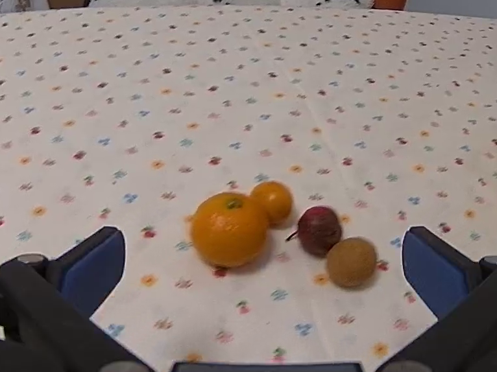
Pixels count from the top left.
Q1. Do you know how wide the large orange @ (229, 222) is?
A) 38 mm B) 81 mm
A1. A)

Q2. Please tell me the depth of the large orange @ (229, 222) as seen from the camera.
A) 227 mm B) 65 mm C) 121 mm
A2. A)

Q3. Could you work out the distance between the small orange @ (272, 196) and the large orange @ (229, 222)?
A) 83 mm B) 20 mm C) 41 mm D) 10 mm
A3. C)

